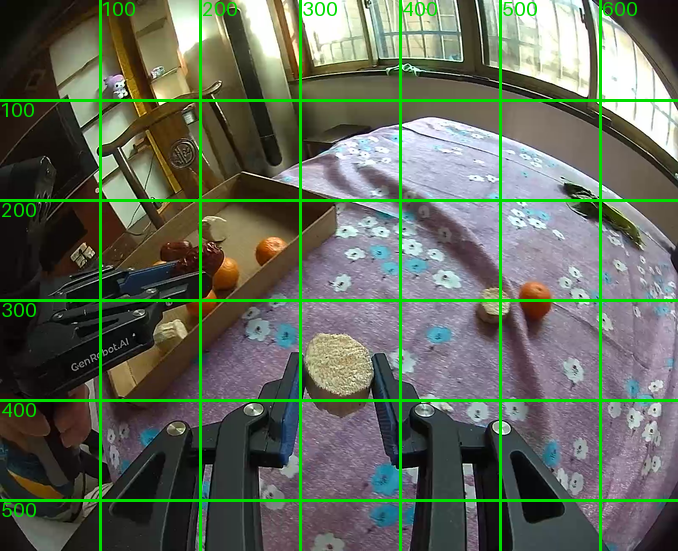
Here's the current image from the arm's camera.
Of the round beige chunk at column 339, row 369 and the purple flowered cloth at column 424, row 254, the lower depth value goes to the round beige chunk.
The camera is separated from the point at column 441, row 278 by twenty-four centimetres.
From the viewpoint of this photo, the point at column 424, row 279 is twenty-four centimetres away.
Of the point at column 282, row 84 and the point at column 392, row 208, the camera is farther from the point at column 282, row 84.
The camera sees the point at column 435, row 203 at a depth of twenty-eight centimetres.
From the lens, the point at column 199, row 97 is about fifty-eight centimetres away.
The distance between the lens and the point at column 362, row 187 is thirty-six centimetres.
